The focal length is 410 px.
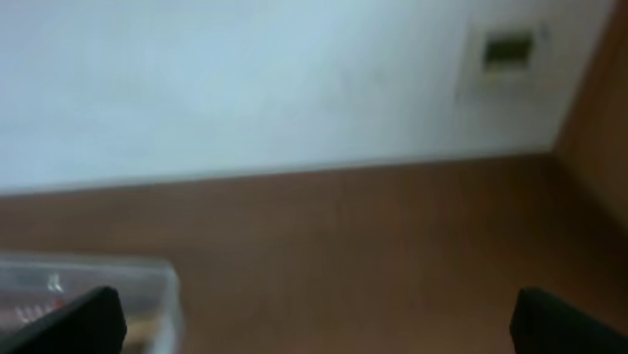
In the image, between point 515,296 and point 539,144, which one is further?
point 539,144

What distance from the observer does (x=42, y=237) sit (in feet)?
2.03

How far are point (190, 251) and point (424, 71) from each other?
1.513 feet

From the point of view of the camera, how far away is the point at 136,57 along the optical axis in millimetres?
578

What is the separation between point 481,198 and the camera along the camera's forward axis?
0.69m

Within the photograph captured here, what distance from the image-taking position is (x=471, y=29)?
61.9cm

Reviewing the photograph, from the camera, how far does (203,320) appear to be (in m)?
0.53

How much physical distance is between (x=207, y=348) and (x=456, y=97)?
1.793ft

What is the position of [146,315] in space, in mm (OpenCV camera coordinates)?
(-212, 175, 522)

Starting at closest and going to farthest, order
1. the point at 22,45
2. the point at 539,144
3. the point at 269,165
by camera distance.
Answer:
the point at 22,45 < the point at 269,165 < the point at 539,144

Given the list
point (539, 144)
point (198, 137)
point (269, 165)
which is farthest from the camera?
point (539, 144)

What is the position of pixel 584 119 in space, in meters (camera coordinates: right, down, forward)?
(0.480, -0.103, 0.715)

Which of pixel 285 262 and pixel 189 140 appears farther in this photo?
pixel 189 140

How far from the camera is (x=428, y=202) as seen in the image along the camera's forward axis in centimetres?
68.6

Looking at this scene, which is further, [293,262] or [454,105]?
[454,105]

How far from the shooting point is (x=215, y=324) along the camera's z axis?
52.3 cm

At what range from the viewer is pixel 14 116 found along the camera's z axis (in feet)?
2.02

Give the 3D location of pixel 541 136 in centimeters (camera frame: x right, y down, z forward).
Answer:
(44.2, -7.8, 78.7)

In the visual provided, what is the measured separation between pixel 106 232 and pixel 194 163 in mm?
180

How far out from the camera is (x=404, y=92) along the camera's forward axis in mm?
679

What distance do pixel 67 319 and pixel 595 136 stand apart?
0.82m

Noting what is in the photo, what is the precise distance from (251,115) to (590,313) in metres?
0.56

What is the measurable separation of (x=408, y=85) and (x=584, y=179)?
369 millimetres
